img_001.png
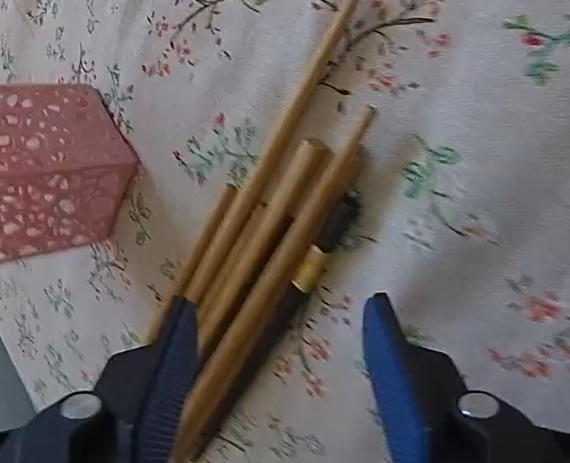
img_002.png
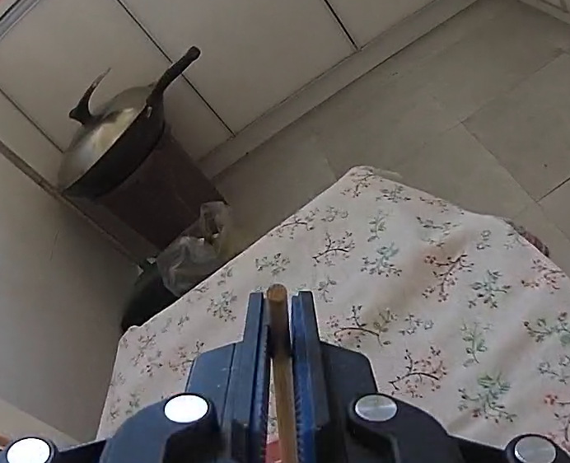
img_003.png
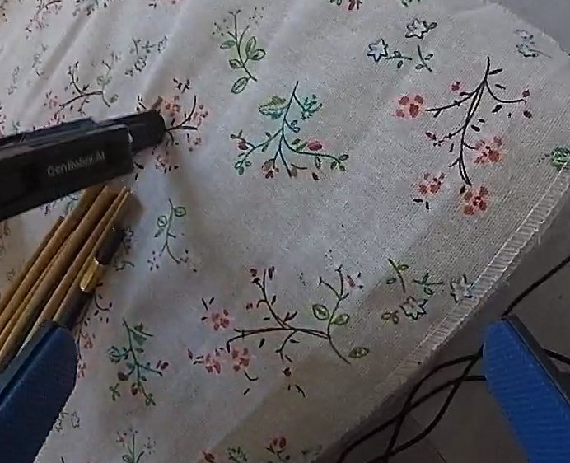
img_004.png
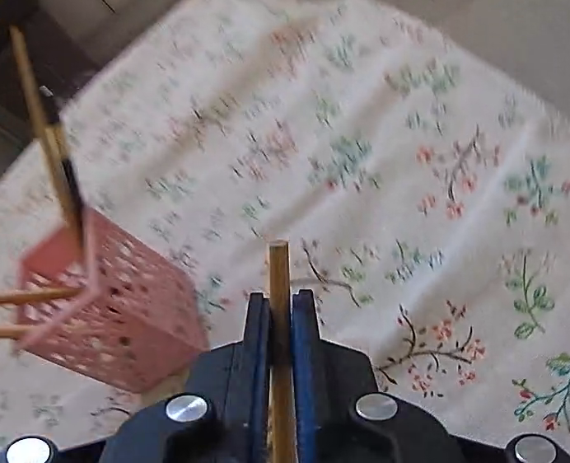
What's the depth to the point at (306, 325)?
Approximately 104 mm

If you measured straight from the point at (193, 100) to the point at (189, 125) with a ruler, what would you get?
Approximately 29 mm

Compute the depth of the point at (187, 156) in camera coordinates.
Approximately 419 mm

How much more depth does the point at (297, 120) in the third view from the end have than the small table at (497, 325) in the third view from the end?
Approximately 955 mm

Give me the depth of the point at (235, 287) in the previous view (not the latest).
Approximately 216 mm

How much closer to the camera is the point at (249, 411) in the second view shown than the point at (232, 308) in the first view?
139 mm

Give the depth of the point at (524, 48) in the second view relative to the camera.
Approximately 1025 mm

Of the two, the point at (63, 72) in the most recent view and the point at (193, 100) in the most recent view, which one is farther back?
The point at (63, 72) in the most recent view

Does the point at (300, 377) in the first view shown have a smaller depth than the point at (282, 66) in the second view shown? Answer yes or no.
Yes

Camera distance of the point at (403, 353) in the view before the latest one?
Approximately 181 mm

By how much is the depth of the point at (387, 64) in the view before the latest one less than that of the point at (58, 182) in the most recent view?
76 mm

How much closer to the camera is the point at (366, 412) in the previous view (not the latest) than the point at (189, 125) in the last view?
237 mm

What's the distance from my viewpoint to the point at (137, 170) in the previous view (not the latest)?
Approximately 260 mm

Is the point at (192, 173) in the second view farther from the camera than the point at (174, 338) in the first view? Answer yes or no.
Yes

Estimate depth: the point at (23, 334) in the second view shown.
Approximately 836 mm

